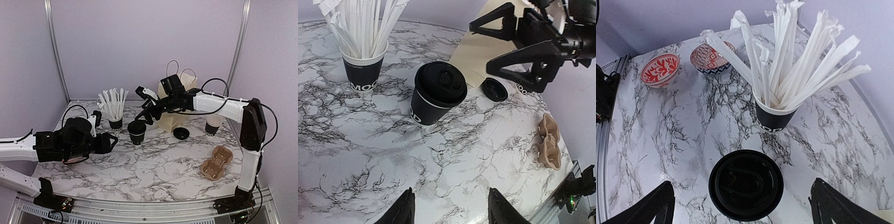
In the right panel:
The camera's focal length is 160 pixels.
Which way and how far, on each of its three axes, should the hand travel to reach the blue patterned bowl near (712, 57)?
Left by 82 millimeters; up by 34 millimeters; forward by 402 millimeters.
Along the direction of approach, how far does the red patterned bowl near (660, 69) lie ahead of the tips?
369 millimeters.
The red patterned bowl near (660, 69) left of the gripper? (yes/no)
Yes.
